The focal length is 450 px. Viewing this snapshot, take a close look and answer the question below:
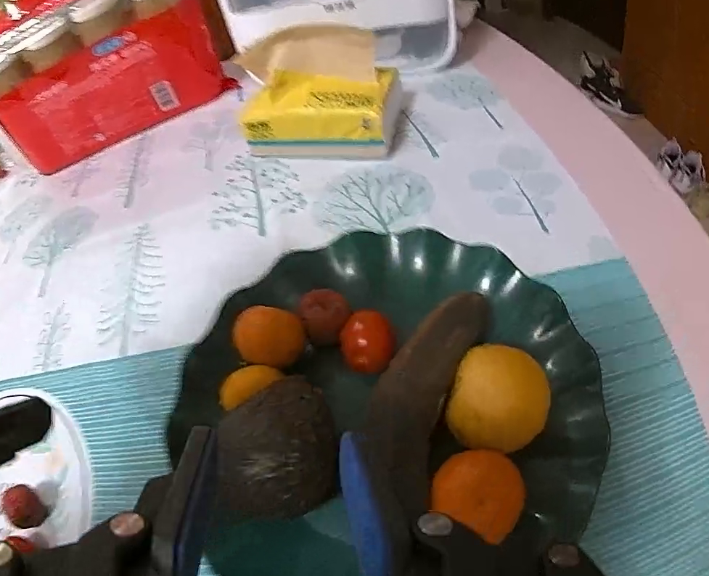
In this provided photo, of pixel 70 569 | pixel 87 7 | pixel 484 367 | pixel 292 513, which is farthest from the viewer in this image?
pixel 87 7

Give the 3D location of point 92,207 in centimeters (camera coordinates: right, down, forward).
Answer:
(-27.9, -9.4, 41.5)

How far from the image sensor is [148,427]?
253 millimetres

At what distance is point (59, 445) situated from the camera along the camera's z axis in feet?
0.813

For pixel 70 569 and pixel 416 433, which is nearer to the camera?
pixel 70 569

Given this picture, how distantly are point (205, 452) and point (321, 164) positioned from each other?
13.01 inches

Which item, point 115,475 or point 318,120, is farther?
point 318,120

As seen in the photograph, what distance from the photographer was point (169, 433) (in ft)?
0.719

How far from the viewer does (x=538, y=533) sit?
0.584 feet

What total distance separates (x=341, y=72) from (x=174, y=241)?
21.2cm

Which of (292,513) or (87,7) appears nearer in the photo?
(292,513)

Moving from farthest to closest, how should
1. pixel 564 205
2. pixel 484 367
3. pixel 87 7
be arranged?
1. pixel 87 7
2. pixel 564 205
3. pixel 484 367

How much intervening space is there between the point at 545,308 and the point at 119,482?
282 mm

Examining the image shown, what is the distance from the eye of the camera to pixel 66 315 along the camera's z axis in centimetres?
32.3

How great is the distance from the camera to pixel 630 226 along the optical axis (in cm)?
30.9

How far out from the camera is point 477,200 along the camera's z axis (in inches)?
13.45

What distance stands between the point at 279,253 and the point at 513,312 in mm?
174

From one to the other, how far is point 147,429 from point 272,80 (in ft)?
1.000

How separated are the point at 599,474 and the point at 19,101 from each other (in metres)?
0.634

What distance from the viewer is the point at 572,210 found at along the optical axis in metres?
0.325

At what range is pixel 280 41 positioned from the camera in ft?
1.135

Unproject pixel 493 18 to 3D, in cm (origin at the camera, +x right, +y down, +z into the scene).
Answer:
(97.4, -175.4, 242.3)

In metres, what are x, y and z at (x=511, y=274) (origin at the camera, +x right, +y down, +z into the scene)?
(0.098, -0.009, 0.263)
